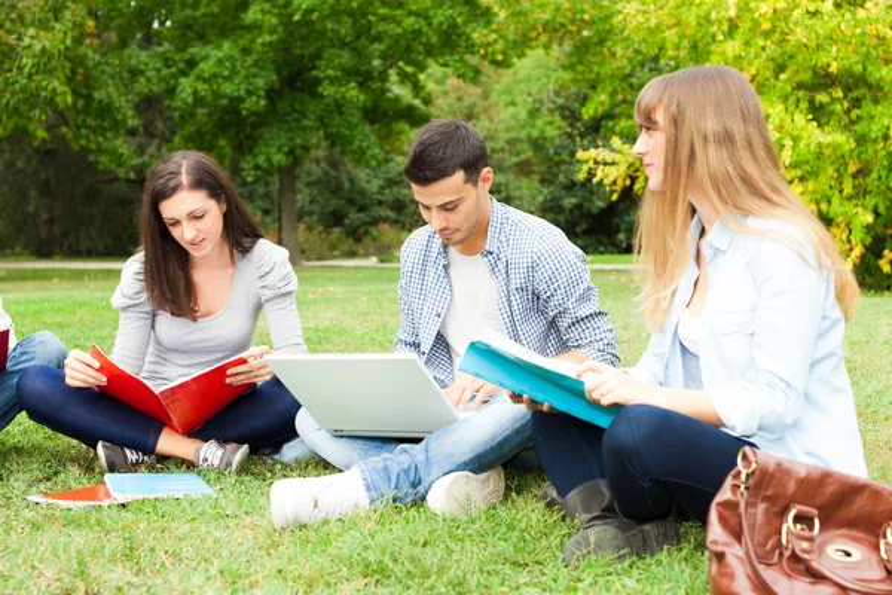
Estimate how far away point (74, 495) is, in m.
3.244
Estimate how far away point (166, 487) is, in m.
3.381
